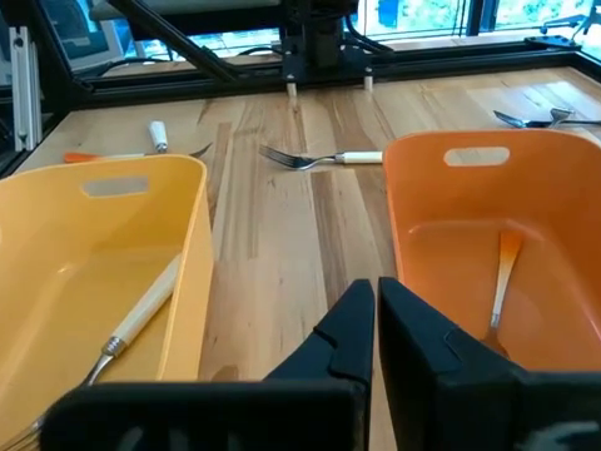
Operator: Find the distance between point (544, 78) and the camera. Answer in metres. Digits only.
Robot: 0.543
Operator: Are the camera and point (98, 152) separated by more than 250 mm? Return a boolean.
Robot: true
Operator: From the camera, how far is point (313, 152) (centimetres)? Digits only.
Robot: 44.0
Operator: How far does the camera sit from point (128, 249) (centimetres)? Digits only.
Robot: 32.7
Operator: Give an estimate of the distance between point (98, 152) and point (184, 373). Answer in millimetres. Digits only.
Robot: 365
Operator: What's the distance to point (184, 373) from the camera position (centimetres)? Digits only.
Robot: 20.1
